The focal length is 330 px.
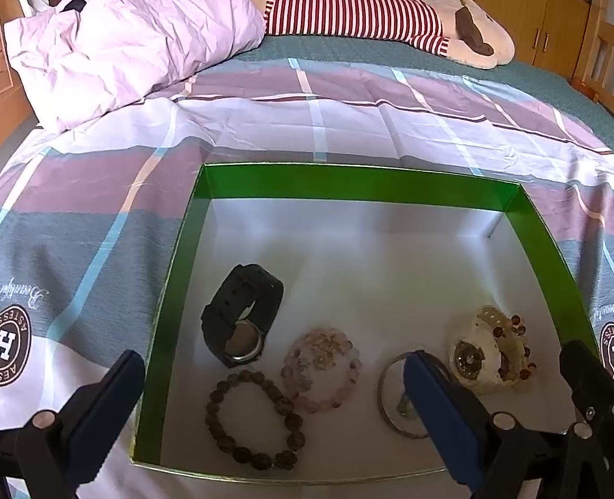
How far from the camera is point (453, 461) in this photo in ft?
0.213

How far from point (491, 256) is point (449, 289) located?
0.071 metres

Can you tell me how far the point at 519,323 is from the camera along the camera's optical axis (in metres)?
0.208

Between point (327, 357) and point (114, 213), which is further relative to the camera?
point (114, 213)

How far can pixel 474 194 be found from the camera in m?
0.253

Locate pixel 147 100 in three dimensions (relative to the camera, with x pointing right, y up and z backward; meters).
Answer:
(-0.262, 0.257, -0.460)

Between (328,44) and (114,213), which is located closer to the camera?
(114,213)

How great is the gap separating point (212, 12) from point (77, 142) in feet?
1.242

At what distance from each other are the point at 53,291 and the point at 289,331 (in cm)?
21.0

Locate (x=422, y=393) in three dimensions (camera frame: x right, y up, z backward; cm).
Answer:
(3.7, -4.4, -8.9)

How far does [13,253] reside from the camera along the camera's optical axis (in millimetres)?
245

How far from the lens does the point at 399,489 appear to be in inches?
6.14

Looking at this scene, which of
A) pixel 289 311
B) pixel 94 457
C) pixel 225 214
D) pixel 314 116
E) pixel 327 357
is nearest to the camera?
pixel 94 457

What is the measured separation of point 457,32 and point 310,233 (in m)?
0.879

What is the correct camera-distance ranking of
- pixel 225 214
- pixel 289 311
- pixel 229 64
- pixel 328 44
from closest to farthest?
pixel 289 311 < pixel 225 214 < pixel 229 64 < pixel 328 44

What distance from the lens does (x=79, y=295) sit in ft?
0.745

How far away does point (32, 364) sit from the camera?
0.178 meters

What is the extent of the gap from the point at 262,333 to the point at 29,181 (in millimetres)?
393

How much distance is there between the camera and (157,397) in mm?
137

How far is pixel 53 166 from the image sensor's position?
0.346m

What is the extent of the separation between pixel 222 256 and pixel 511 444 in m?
0.242

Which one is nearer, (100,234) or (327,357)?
(327,357)

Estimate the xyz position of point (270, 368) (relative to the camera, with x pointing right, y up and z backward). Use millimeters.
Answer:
(-23, -79, -205)
